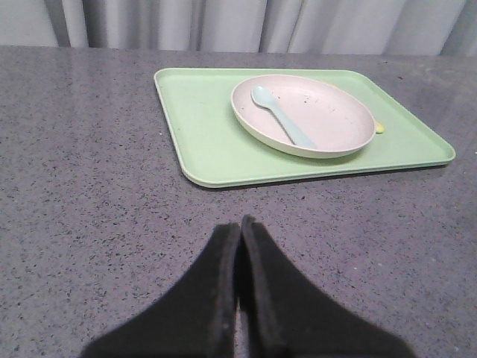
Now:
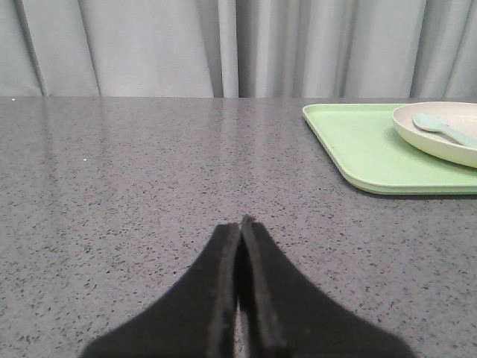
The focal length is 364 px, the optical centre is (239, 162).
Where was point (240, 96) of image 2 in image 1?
[90, 45]
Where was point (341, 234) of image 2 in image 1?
[172, 237]
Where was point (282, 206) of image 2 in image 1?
[125, 210]
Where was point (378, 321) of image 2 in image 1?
hidden
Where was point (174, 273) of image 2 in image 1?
[19, 304]
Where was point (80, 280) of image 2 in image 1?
out of view
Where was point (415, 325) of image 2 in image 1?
hidden
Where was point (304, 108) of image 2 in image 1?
[156, 74]
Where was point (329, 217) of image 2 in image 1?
[165, 218]
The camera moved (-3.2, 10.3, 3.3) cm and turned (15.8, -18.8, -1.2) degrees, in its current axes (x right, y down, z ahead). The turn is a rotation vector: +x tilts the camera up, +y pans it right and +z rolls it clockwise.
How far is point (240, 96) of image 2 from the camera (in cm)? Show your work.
Match in image 1: (90, 45)
Lens distortion: small
With the camera's turn undone = (90, 45) rotated by (-15.8, 18.8, 1.2) degrees = (222, 153)
Disparity in y = 153 − 96 = 57 px
Pixels from centre = 153 − 162 = -9 px
Depth = (focal length × move down − pixels from centre × move ahead) ÷ disparity = (364 × 10.3 − (-9) × 3.3) ÷ 57 = (3749.2 − (-29.7)) ÷ 57 = 3778.9 ÷ 57 = 66.3 cm
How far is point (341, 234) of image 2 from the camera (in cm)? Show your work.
Match in image 1: (172, 237)
Lens distortion: small
With the camera's turn undone = (172, 237) rotated by (-15.8, 18.8, 1.2) degrees = (290, 351)
Disparity in y = 351 − 234 = 117 px
Pixels from centre = 351 − 162 = 189 px
Depth = (focal length × move down − pixels from centre × move ahead) ÷ disparity = (364 × 10.3 − 189 × 3.3) ÷ 117 = (3749.2 − 623.7) ÷ 117 = 3125.5 ÷ 117 = 26.7 cm
